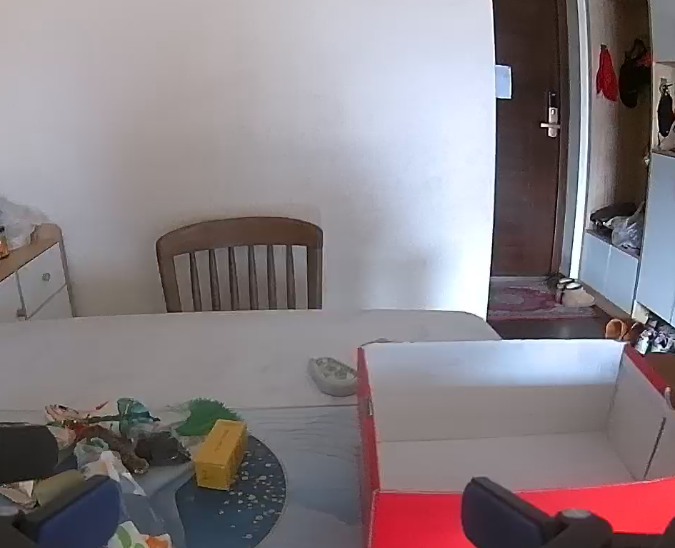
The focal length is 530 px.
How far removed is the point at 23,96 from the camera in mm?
1327

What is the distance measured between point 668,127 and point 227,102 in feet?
7.181

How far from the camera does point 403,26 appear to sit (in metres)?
1.376

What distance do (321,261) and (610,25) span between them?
262.7cm

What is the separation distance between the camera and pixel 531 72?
9.766 feet

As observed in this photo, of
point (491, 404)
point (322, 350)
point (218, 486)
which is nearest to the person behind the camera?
point (218, 486)

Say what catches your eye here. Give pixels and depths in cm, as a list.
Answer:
- sideboard [20, 278]: 117.8 cm
- yellow box [221, 454]: 45.2 cm

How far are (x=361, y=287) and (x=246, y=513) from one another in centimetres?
119.4

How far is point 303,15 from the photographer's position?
1350mm

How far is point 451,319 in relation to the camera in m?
0.828

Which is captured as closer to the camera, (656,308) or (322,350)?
(322,350)

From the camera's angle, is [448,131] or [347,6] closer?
[347,6]

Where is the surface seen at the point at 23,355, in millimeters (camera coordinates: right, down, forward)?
(-493, 114, 728)

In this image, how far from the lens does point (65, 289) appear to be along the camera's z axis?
1461 millimetres

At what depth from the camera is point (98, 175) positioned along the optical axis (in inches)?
56.03

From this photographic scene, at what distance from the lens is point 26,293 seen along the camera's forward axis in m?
1.207

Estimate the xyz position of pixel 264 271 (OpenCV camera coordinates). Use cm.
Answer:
(-20.4, -0.7, 149.1)

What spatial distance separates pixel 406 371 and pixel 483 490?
39.1 cm
